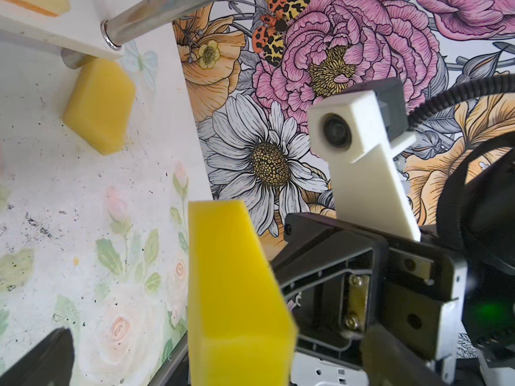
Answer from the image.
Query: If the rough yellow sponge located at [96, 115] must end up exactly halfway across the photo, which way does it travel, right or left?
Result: right
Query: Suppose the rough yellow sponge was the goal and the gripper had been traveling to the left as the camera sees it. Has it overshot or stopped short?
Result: stopped short
